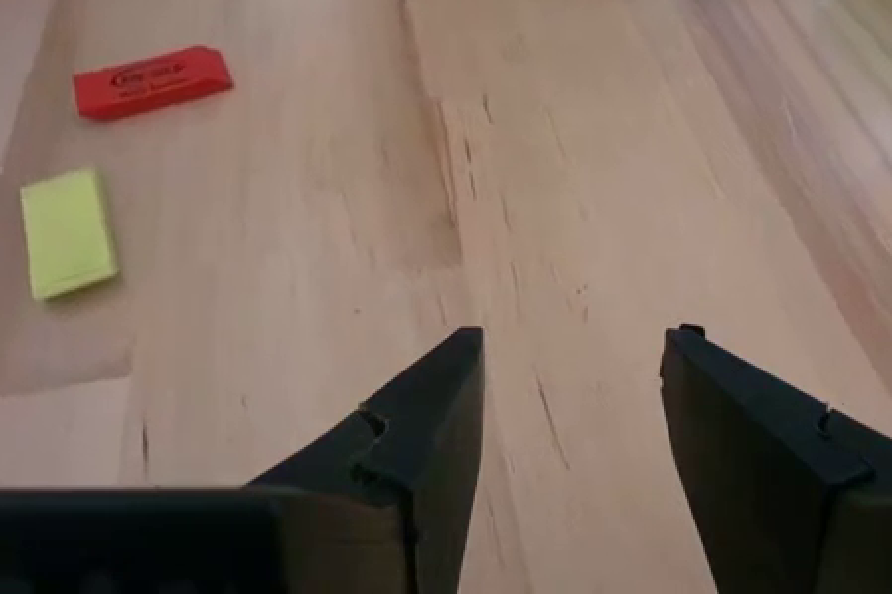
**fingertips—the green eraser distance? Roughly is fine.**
17 cm.

